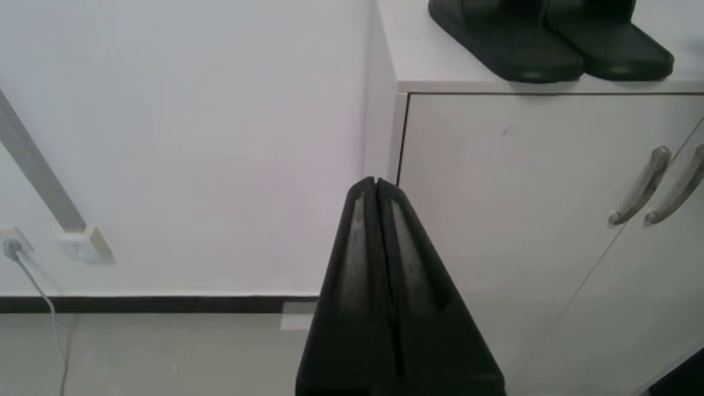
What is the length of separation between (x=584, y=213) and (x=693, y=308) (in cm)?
28.7

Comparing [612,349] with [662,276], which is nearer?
[662,276]

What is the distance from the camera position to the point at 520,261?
0.415m

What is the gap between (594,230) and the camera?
391 mm

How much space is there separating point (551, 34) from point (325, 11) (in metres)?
0.292

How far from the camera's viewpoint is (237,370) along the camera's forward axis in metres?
0.823

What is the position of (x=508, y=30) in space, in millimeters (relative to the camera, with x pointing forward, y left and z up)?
(308, -120, 129)

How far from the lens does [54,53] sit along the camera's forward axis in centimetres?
51.3

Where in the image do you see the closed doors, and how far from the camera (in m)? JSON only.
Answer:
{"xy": [525, 215], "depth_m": 0.368}

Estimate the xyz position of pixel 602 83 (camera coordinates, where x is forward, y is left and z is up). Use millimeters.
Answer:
(284, -178, 82)

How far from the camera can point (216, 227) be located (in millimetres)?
733

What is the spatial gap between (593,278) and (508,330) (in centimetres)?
12.9

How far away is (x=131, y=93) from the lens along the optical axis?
554mm

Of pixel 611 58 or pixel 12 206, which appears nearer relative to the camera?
pixel 611 58

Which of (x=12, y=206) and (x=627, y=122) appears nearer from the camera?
(x=627, y=122)

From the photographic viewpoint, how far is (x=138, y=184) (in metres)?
0.659

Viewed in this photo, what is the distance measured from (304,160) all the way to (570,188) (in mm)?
399

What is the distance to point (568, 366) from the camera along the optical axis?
0.609m
